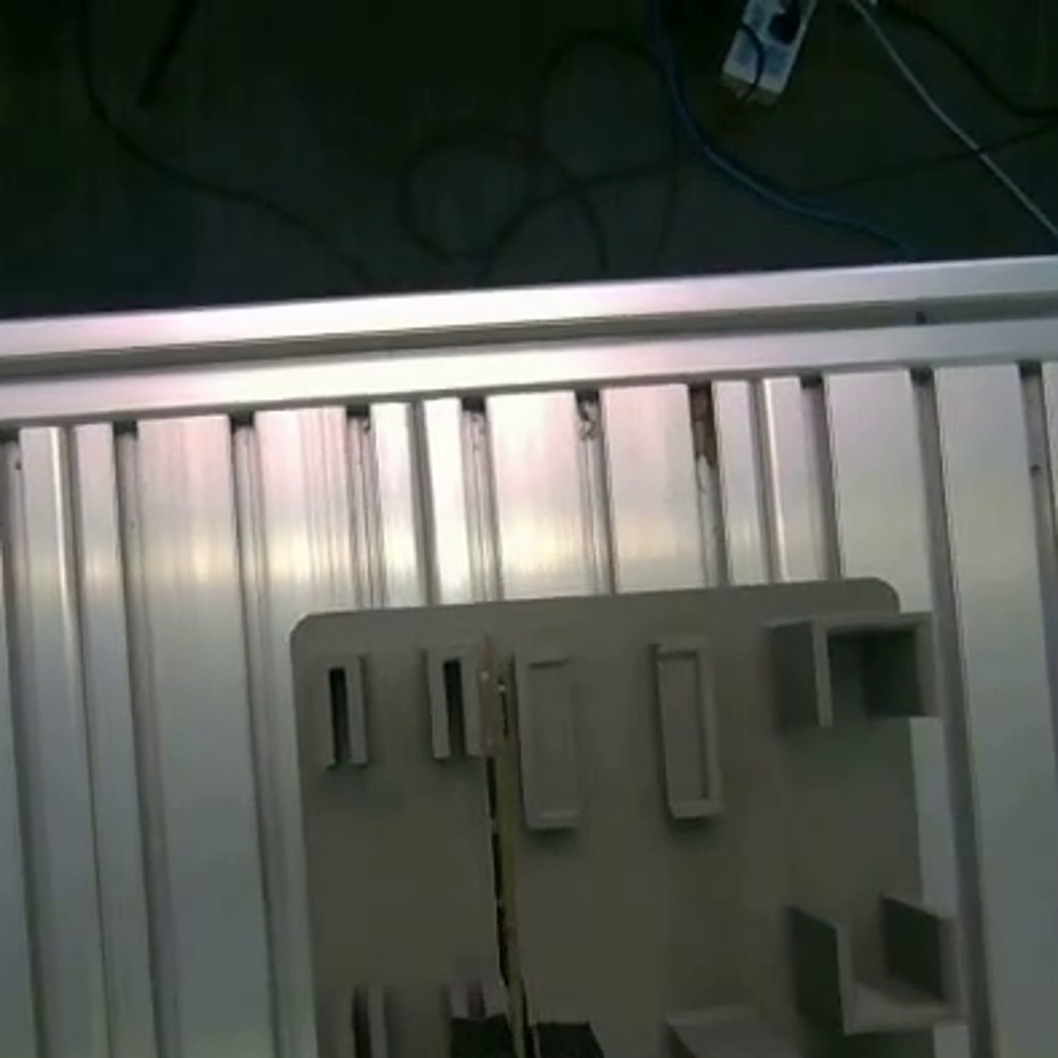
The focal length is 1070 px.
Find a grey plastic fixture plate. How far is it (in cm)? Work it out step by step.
Location: (723, 898)
Endpoints: (310, 896), (916, 856)
Apparent size = sqrt((916 - 310)**2 + (896 - 856)**2) = 607 px
Real size ~ 20.3 cm
Depth = focal length * real size / apparent size = 1070 * 20.3 / 607 = 35.8 cm
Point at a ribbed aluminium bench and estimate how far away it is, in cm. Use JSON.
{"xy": [1, 887], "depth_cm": 35.4}
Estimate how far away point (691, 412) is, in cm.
37.3
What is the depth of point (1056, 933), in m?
0.366
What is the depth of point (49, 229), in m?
1.169
